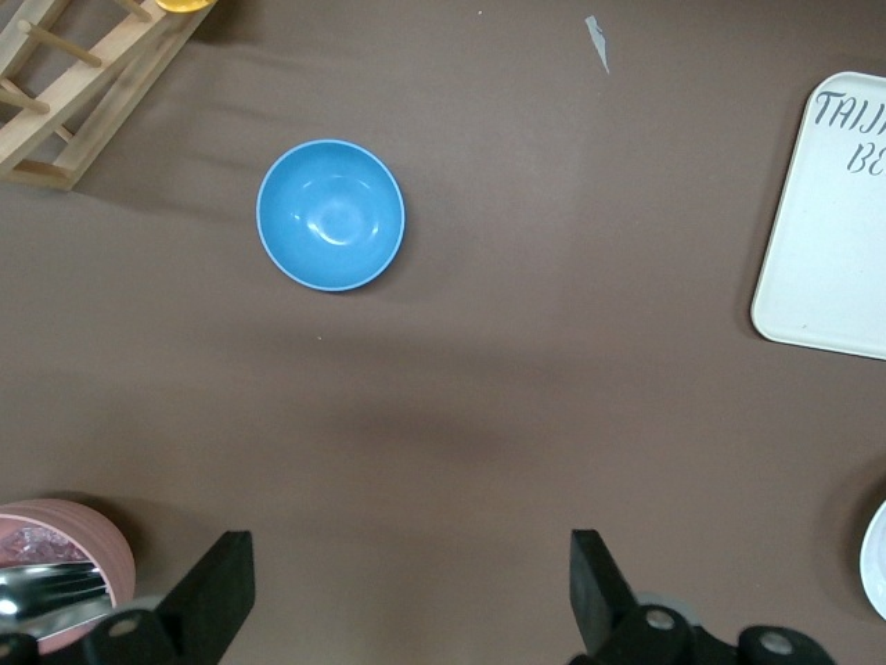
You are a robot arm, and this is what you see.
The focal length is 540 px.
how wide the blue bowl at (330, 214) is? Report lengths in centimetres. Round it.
Approximately 14 centimetres.

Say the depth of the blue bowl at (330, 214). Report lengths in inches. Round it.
It's 21 inches away.

